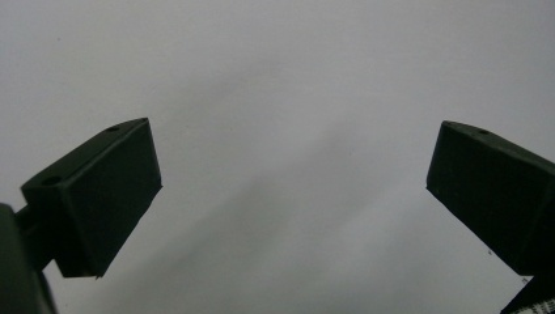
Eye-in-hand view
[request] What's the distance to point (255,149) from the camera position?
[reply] Roughly 158 millimeters.
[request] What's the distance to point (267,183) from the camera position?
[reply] Roughly 152 millimeters.
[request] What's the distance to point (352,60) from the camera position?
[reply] Roughly 184 millimeters.
